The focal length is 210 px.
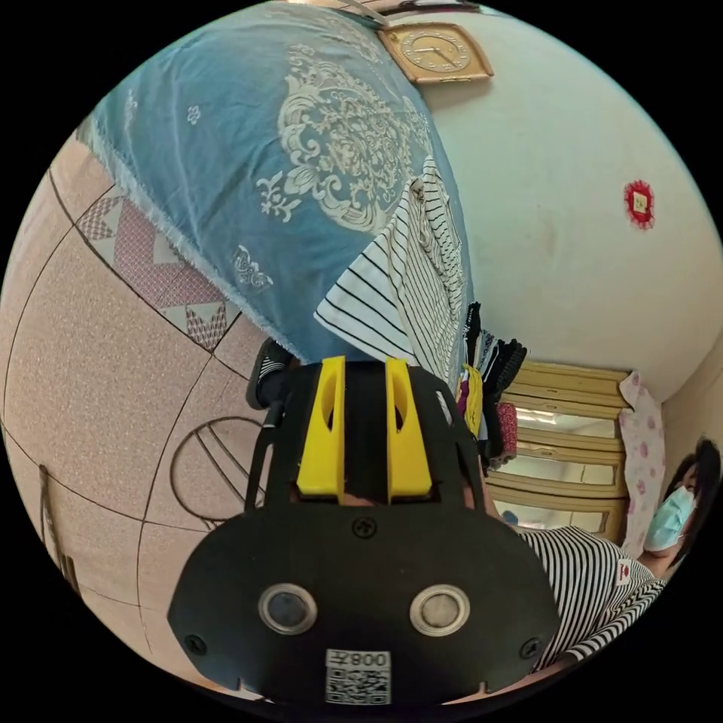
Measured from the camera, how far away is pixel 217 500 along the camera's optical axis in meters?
0.71

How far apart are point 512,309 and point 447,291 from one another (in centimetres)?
130.2

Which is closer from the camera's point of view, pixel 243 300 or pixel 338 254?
pixel 338 254

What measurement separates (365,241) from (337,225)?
0.05 m

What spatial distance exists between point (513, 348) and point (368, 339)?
5.674 ft

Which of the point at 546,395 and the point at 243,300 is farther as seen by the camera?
the point at 546,395

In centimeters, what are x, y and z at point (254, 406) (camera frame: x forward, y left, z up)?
(75.9, 42.9, -15.1)

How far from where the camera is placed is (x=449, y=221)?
2.601 ft

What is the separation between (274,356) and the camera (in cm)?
79.7

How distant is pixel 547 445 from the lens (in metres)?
1.49

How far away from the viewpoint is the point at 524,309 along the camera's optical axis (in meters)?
1.51

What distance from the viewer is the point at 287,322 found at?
0.50 m

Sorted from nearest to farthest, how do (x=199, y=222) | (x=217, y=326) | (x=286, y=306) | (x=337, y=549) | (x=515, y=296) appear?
(x=337, y=549)
(x=199, y=222)
(x=286, y=306)
(x=217, y=326)
(x=515, y=296)

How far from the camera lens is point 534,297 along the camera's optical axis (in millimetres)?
1353

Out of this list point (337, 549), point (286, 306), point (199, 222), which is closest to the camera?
point (337, 549)

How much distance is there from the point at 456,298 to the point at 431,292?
33.8cm

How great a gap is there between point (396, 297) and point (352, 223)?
0.16m

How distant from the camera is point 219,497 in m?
0.72

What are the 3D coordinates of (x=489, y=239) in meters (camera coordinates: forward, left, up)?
(1.156, -0.873, 0.887)

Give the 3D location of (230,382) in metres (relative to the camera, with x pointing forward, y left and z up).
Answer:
(0.762, 0.540, -0.061)

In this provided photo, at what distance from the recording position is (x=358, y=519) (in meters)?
0.05

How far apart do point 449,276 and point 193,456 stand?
4.040 ft

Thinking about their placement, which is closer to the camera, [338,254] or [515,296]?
[338,254]
